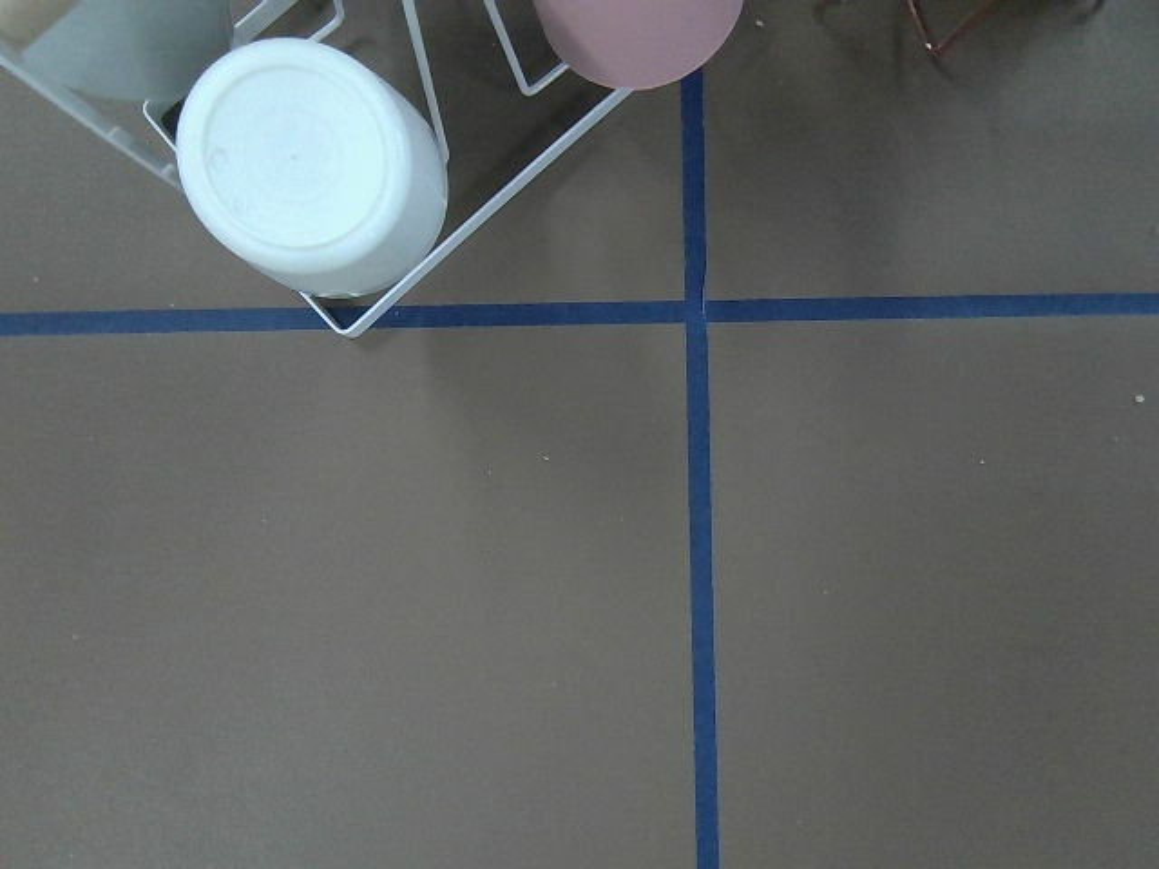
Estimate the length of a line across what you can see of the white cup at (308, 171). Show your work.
Real span ~ 5.6 cm
Endpoints: (245, 259), (378, 76)
Apparent span = sqrt((378 - 245)**2 + (259 - 76)**2) = 226 px
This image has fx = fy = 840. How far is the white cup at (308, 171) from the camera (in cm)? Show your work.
Distance = focal length * real span / apparent span = 840 * 5.6 / 226 = 20.8 cm
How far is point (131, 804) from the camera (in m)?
0.364
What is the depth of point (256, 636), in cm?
36.5
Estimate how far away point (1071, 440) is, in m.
0.370
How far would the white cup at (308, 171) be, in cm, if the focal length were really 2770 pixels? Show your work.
Distance = focal length * real span / apparent span = 2770 * 5.6 / 226 = 68.6 cm
